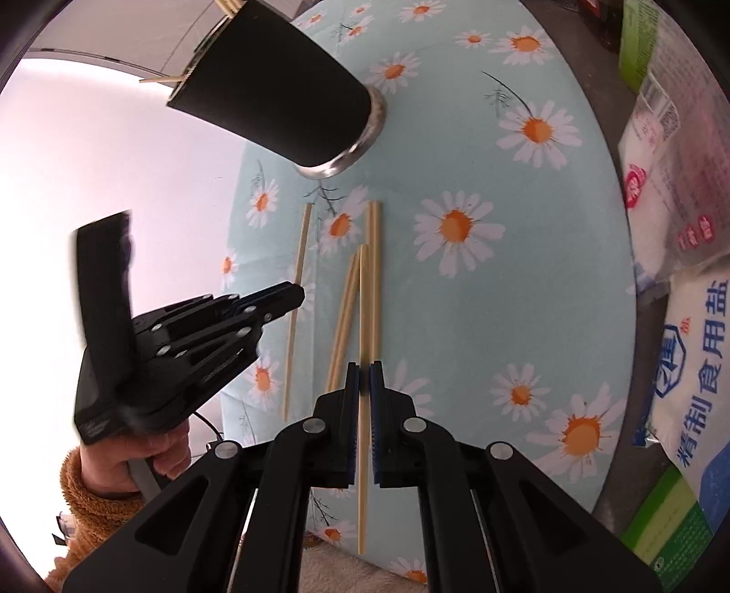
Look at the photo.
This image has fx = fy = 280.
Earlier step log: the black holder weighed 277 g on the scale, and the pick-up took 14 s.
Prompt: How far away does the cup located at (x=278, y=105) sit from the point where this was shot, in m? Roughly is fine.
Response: 0.16

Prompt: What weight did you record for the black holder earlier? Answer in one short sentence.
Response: The black holder weighed 277 g.

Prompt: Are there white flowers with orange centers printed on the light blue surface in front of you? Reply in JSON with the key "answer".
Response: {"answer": "yes"}

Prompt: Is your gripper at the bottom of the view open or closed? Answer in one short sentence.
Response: My gripper is closed on a thin wooden stick.

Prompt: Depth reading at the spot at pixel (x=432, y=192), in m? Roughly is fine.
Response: 0.19

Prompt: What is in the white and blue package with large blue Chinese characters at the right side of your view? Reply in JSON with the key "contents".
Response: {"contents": "salt"}

